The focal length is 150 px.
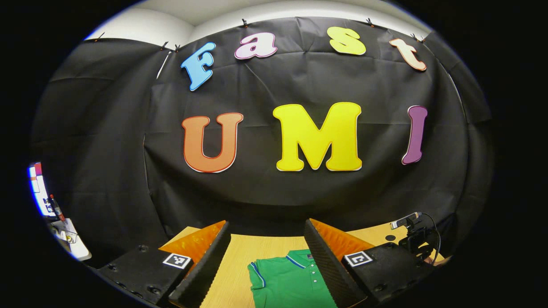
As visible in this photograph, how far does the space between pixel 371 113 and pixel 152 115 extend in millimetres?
983

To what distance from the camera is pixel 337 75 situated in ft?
1.409

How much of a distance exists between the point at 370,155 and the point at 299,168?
27.6 centimetres

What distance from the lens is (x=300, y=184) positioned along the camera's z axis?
49.7 cm

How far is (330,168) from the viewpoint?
0.470 metres

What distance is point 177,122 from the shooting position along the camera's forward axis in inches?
20.52

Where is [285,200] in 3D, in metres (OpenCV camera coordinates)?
(0.042, 0.198, 0.508)

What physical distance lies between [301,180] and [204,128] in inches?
17.42

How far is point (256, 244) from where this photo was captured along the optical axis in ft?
1.437

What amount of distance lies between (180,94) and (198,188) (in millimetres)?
504

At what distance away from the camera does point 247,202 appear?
52.6cm

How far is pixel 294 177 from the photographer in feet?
1.637

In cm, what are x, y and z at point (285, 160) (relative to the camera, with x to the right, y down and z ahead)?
(3.9, 2.4, 49.8)

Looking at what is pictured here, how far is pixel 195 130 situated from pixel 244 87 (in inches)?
11.26

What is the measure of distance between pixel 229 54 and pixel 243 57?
3.28 inches

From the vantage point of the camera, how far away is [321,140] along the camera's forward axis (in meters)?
0.469

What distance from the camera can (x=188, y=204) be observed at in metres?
0.556

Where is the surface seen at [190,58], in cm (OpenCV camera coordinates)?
(-43.2, -57.3, 48.2)
